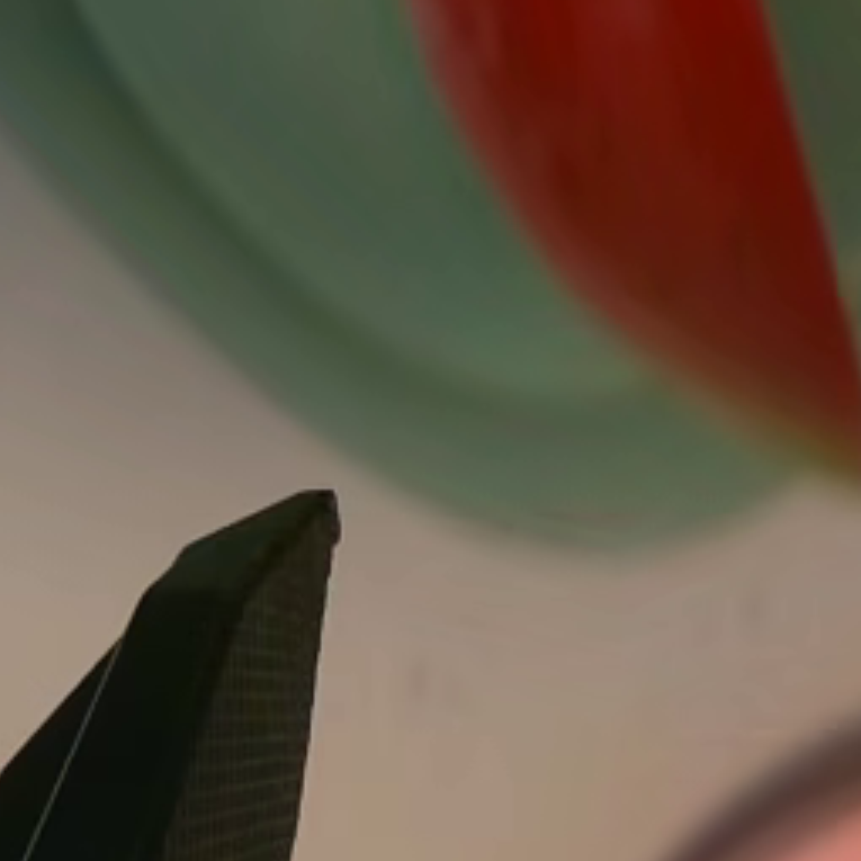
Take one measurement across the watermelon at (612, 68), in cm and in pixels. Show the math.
Physical size ≈ 5.5 cm
Opposite edges: (452, 112), (768, 26)
Size in pixels = √((768 - 452)² + (112 - 26)²) = 327 px
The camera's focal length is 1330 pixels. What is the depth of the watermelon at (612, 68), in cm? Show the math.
Depth = focal length · physical size / size in pixels = 1330 · 5.5 / 327 = 22.4 cm
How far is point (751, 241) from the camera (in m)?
0.237
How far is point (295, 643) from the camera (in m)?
0.115
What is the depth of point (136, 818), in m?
0.083
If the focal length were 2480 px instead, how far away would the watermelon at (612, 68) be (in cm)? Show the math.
Depth = focal length · physical size / size in pixels = 2480 · 5.5 / 327 = 41.7 cm
